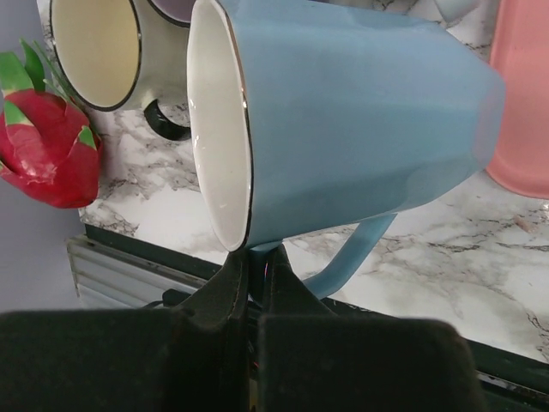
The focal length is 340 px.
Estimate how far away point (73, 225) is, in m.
0.477
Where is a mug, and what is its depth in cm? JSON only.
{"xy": [336, 115], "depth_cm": 8.8}
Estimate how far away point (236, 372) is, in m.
0.062
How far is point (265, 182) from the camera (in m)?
0.084
